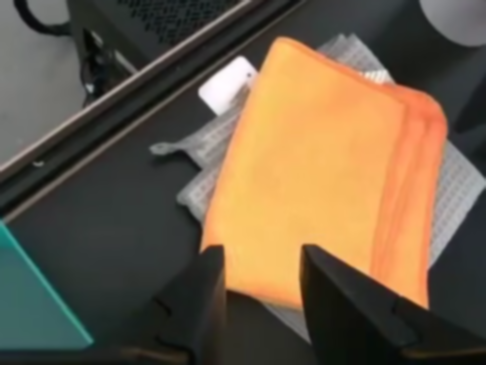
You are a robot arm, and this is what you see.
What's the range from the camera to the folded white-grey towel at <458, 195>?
33.6 cm
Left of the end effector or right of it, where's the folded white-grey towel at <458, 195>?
right
